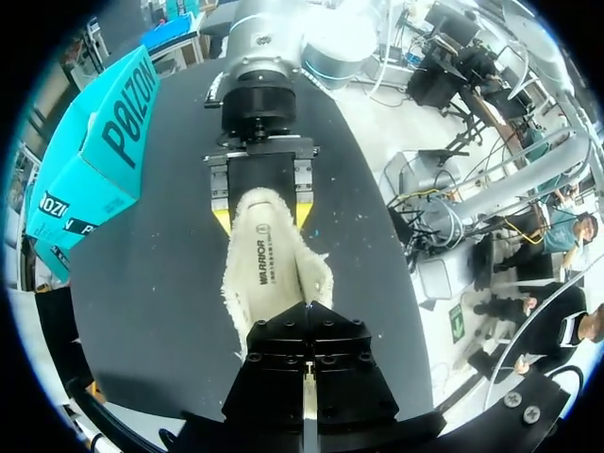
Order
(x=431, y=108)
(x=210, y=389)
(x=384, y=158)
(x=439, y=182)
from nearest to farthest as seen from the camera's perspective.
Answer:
(x=210, y=389), (x=439, y=182), (x=384, y=158), (x=431, y=108)

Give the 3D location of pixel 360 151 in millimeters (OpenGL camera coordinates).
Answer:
(84, 140, -310)

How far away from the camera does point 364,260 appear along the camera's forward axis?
0.27m

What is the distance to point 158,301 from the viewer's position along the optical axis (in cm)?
21.0

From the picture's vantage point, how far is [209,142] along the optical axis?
27.7 cm

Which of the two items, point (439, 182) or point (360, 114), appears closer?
point (439, 182)

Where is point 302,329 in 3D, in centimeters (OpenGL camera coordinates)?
(-0.4, -4.4, -8.5)

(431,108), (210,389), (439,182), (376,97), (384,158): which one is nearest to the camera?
(210,389)

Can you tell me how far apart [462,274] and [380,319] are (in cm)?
84.7

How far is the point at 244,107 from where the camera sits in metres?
0.13

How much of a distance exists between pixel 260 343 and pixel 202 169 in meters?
0.28

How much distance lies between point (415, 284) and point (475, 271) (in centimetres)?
35.6

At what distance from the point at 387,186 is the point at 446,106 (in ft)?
5.64

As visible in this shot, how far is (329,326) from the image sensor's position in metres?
0.09

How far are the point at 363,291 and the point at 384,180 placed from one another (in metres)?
0.95

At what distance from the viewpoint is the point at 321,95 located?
13.21 inches

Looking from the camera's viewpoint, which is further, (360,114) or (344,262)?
(360,114)

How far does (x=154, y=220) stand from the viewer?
0.771 feet

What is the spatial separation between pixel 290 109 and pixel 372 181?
0.19m

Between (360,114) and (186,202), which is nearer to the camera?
(186,202)

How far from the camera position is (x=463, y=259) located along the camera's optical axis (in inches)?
31.16

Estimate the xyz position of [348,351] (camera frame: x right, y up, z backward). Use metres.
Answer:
(0.016, -0.051, -0.074)

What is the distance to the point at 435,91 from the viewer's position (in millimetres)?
1280
